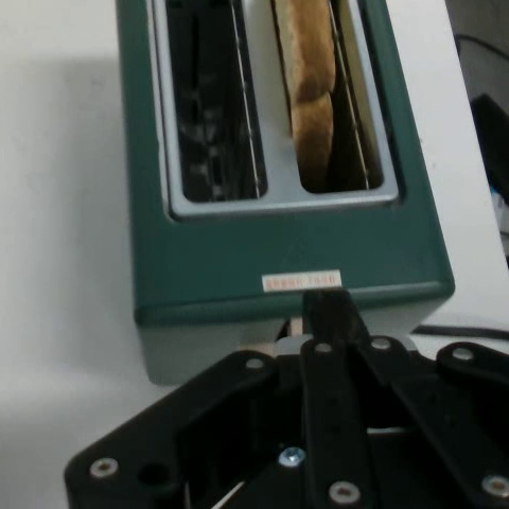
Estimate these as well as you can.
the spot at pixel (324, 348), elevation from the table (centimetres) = 23.8
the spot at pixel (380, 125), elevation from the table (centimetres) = 15.2
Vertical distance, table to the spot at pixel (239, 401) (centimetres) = 24.2
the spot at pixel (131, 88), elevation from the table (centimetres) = 14.8
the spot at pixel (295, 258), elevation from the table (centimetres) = 15.4
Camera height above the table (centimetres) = 37.8
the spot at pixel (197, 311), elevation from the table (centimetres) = 15.1
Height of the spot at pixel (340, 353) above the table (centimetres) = 24.0
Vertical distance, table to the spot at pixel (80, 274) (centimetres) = 0.0
